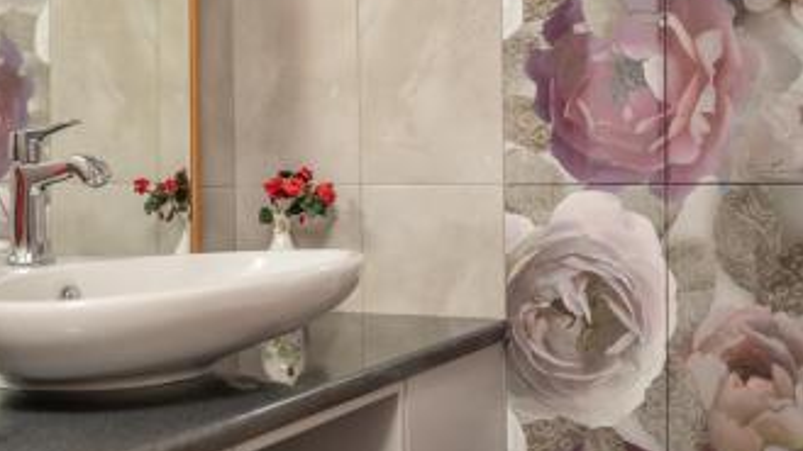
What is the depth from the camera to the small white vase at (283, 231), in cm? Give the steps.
Edges: (281, 212), (281, 250)
Real size across the view ≈ 6.8 cm
Size in pixels = 250 − 212 = 38 px
Focal length ≈ 1180 px
Depth = focal length × real size ÷ size in pixels = 1180 × 6.8 ÷ 38 = 211.2 cm
